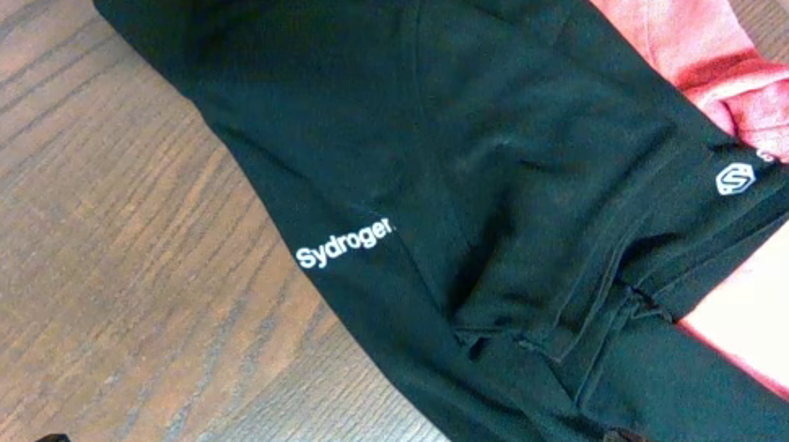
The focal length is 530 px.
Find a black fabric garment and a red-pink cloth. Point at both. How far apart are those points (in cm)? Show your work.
Black fabric garment: pixel (490, 173), depth: about 29.7 cm
Red-pink cloth: pixel (776, 317), depth: about 30.2 cm
Gap in the image plane: about 18.7 cm
Depth gap = 30.2 - 29.7 = 0.5 cm
Distance = sqrt(gap in the image plane^2 + depth gap^2) = sqrt(18.7^2 + 0.5^2) = 18.7 cm
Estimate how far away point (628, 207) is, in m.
0.292
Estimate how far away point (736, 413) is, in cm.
28.9
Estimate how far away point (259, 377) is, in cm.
31.0
